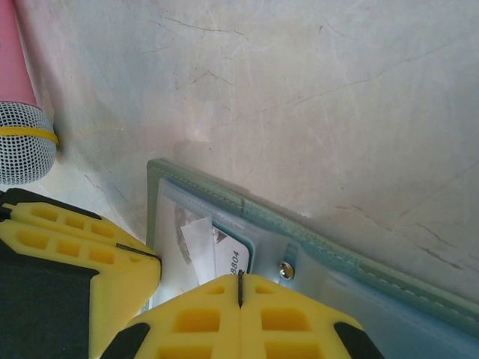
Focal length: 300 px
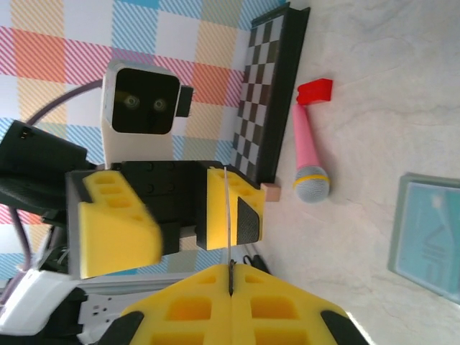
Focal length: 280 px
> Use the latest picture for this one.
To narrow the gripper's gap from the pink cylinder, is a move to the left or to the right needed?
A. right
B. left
A
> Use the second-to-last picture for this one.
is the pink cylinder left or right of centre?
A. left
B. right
A
